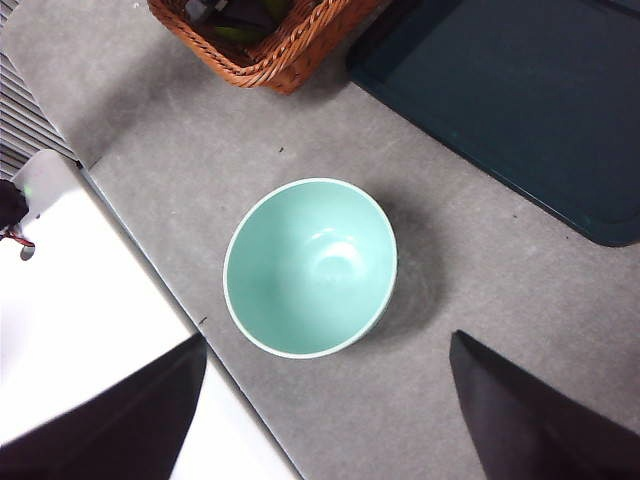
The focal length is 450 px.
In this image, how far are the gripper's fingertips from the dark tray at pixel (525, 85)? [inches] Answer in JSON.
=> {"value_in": 11.7}
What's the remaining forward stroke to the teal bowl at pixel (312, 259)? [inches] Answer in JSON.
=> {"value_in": 8.6}
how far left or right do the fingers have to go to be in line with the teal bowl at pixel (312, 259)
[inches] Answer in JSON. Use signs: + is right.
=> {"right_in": -0.5}
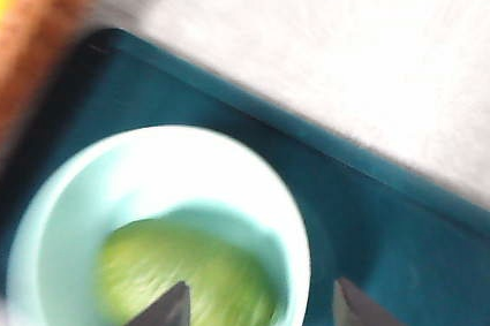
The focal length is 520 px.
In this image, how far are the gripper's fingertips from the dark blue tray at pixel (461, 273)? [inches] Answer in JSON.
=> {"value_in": 5.5}
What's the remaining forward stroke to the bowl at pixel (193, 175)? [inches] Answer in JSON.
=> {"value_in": 4.7}
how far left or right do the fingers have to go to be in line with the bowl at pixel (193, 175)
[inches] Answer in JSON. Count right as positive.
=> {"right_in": -1.2}
